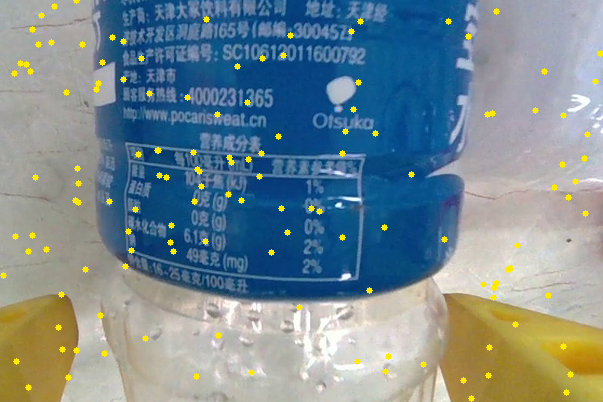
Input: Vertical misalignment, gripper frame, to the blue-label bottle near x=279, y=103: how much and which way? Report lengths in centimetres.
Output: About 5.7 cm up.
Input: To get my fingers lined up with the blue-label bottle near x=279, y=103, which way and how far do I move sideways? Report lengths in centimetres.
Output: For the blue-label bottle near x=279, y=103: 0.2 cm to the right.
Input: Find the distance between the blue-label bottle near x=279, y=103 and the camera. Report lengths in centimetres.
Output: The depth is 4.8 cm.
